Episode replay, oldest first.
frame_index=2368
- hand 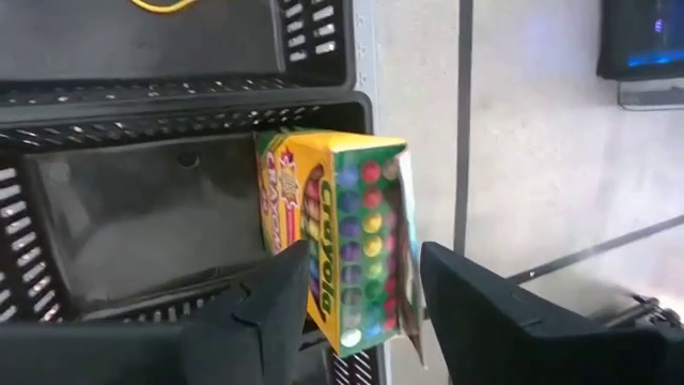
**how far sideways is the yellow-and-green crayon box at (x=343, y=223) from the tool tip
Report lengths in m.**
0.010m to the left

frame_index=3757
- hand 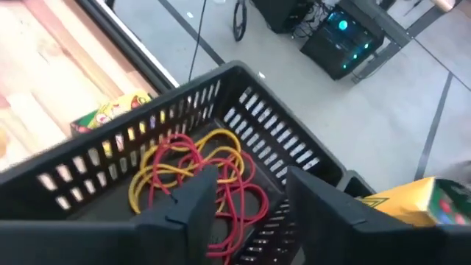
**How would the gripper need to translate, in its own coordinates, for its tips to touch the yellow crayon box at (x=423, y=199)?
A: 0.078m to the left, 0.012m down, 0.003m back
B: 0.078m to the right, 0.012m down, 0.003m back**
B: 0.078m to the right, 0.012m down, 0.003m back

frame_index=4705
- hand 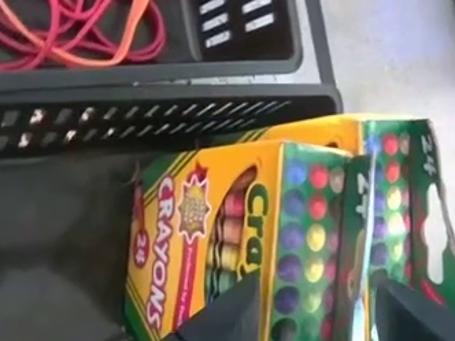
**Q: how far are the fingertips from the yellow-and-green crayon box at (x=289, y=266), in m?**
0.012m

